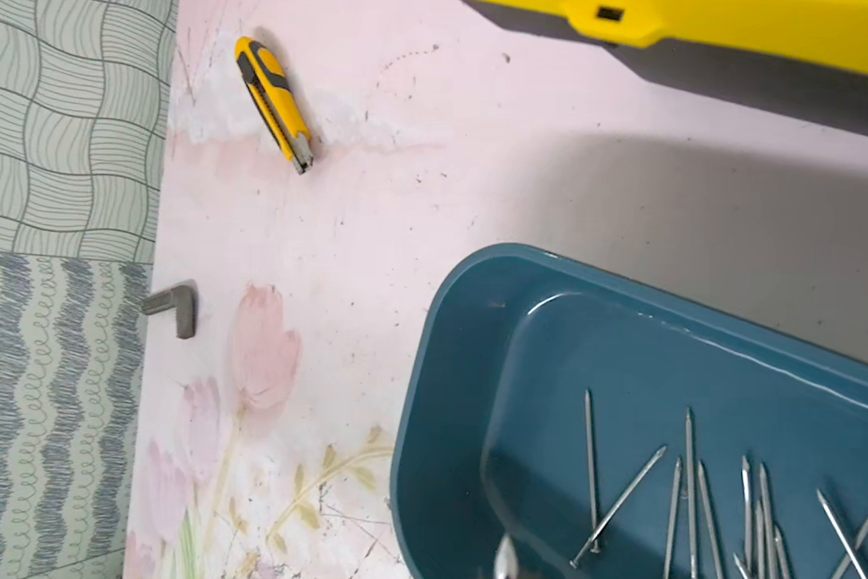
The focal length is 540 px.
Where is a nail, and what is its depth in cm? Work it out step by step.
Location: (661, 448)
Opposite edges: (571, 566), (663, 447)
Span in pixels = sqrt((663 - 571)^2 + (566 - 447)^2) = 150 px
Actual span ≈ 7.7 cm
Depth = focal length * actual span / span in pixels = 540 * 7.7 / 150 = 27.7 cm
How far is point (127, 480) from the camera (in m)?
0.674
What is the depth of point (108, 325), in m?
0.639
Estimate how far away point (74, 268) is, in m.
0.602
